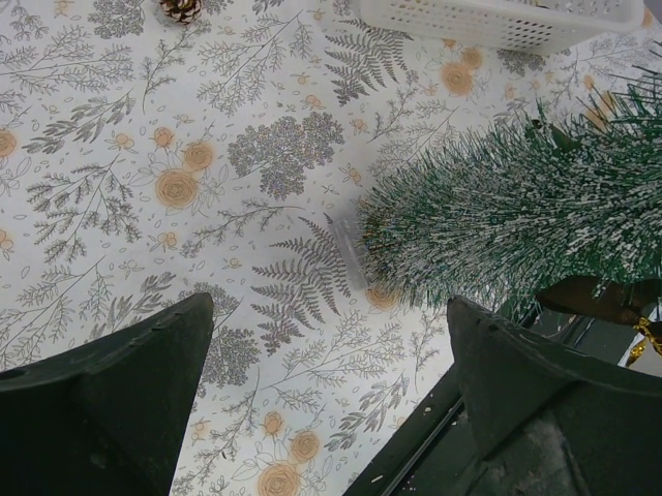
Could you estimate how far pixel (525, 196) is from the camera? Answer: From the lens, pixel (525, 196) is about 19.9 cm away.
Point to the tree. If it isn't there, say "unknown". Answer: (497, 217)
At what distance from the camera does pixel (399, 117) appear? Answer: In camera coordinates, pixel (399, 117) has a depth of 47.9 cm.
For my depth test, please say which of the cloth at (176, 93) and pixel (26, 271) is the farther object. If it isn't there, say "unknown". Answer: Given the cloth at (176, 93) and pixel (26, 271), the farther one from the lens is the cloth at (176, 93).
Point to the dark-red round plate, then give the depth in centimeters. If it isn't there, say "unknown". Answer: unknown
